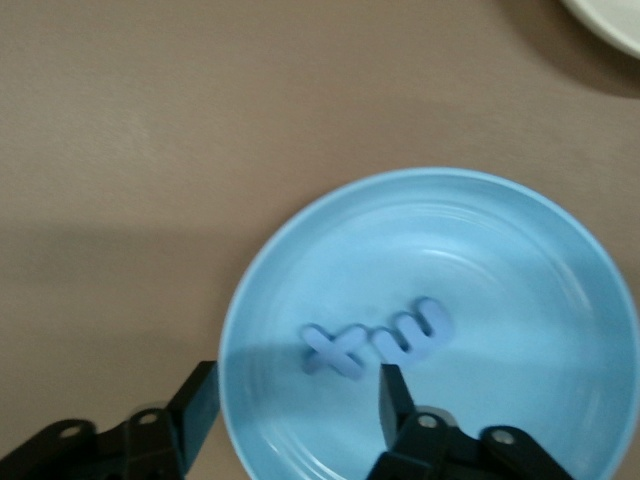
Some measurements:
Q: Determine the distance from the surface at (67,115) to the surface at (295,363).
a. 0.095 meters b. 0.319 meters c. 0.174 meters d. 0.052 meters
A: c.
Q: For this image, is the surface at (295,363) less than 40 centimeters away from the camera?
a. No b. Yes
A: b.
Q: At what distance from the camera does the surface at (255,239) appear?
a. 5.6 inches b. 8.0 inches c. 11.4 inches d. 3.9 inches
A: b.
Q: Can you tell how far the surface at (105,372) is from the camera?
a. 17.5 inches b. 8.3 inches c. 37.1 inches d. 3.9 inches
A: b.
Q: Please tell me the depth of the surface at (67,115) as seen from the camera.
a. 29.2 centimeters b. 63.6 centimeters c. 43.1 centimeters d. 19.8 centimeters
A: d.
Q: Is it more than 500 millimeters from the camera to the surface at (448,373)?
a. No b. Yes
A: a.
